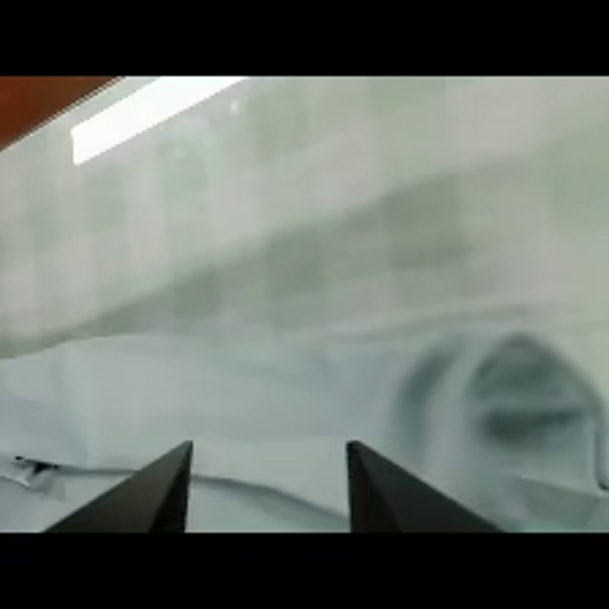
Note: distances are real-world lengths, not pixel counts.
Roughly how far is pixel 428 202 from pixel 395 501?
203 millimetres

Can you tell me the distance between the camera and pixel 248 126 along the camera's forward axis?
0.383 meters

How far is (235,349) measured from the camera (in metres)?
0.383

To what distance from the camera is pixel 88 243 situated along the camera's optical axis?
474 millimetres

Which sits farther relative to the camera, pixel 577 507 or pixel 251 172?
pixel 251 172

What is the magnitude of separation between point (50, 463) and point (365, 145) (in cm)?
34.7

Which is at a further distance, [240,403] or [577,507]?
[240,403]

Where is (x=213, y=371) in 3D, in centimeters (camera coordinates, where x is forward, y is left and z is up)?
(39.4, 3.2, -2.1)

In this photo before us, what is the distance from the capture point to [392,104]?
327mm

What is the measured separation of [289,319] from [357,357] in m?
0.049

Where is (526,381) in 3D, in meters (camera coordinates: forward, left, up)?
(0.282, -0.118, -0.020)

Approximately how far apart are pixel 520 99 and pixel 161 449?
0.298 m

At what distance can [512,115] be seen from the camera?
0.954 ft

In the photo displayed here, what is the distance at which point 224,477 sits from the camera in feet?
1.283

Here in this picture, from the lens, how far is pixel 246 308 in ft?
1.241

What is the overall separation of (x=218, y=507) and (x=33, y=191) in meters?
0.305

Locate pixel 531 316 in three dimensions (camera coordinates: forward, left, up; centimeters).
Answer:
(28.0, -12.0, 1.0)

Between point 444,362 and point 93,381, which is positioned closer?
point 444,362

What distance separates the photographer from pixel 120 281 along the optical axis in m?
0.450

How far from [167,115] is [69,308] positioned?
167 millimetres

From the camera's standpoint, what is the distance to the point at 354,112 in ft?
1.115
